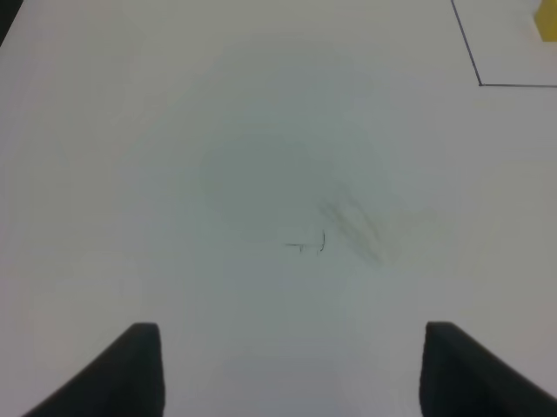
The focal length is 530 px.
What's the distance from my viewpoint to the yellow template cube seen at (x=546, y=22) (metres)? Return JSON.
=> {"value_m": 0.548}
How much distance separates the camera from the point at (x=278, y=401) (metres)? Return JSON.
=> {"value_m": 0.342}
What is the depth value of the point at (x=424, y=152) (metres)? Return JSON.
=> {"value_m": 0.460}
The point at (x=57, y=26) or the point at (x=380, y=224): which one is farther away from the camera? Return JSON.
=> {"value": "point at (x=57, y=26)"}
whats closer to the camera the point at (x=369, y=136) or the point at (x=412, y=311)
Return JSON.
=> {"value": "point at (x=412, y=311)"}
Estimate the distance from the camera to the point at (x=397, y=202). Give it in metres. Return JSON.
=> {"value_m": 0.430}
The yellow template cube seen at (x=546, y=22) and the point at (x=278, y=401): distance (metres)? Return JSON.
=> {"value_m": 0.467}
